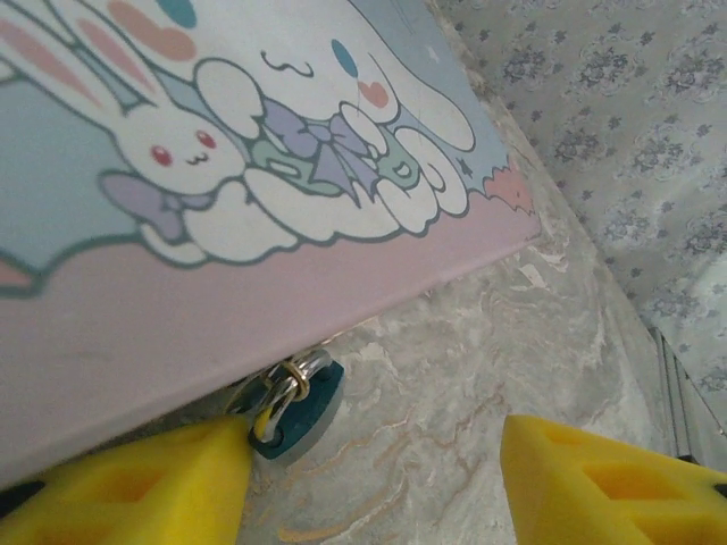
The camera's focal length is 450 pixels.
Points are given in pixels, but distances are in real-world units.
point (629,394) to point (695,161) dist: 27.8 cm.
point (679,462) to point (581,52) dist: 54.1 cm.
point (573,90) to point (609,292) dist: 23.4 cm.
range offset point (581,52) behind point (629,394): 11.8 cm.
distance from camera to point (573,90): 50.8 cm.
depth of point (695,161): 47.5 cm.
